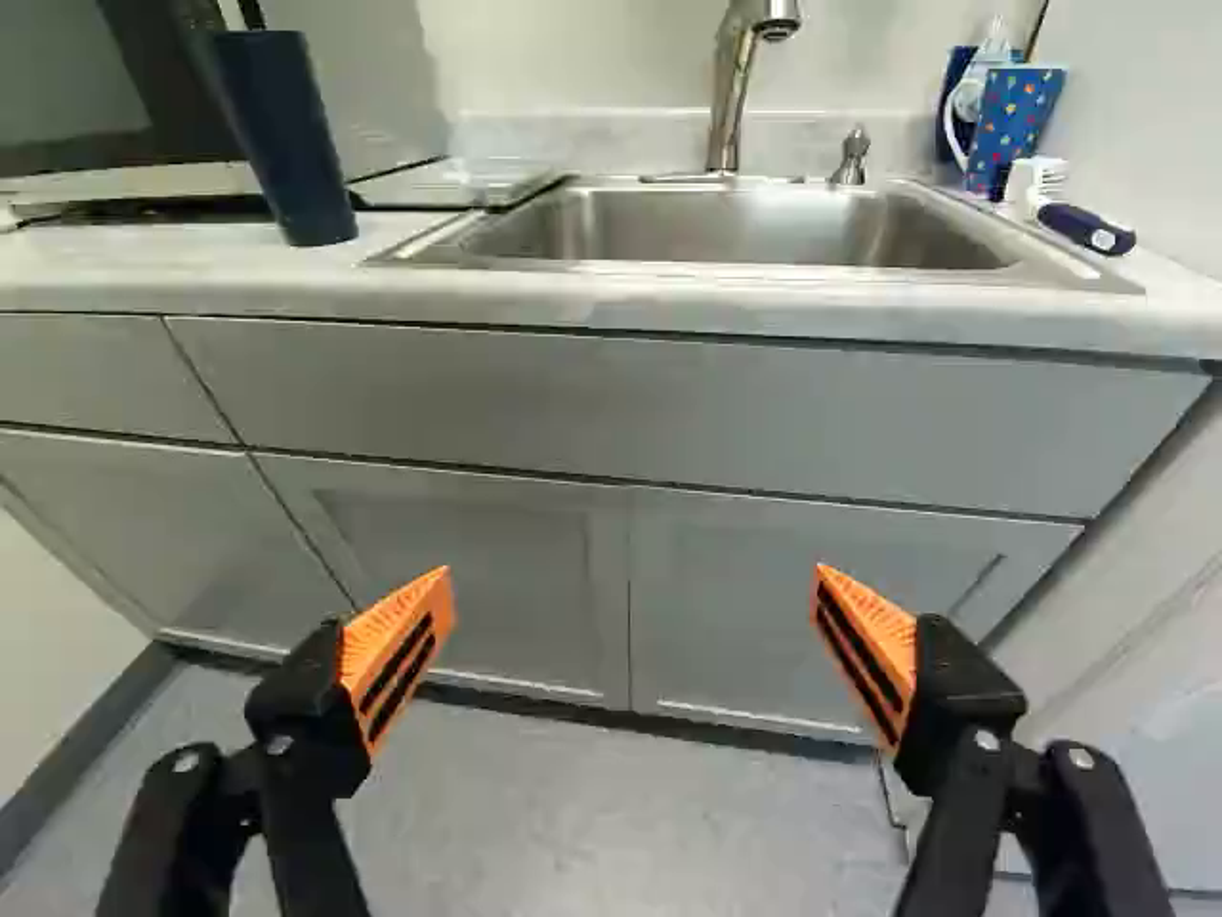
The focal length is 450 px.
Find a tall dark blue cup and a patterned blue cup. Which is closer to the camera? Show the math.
Tall dark blue cup: at (283, 136), depth ≈ 38.0 cm
Patterned blue cup: at (1011, 125), depth ≈ 53.9 cm
Depths: 38.0 < 53.9
Closer to the camera: tall dark blue cup
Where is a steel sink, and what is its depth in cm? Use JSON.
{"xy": [764, 230], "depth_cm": 67.8}
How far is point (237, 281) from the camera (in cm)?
39.0
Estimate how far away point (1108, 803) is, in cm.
8.7
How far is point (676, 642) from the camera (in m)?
0.620
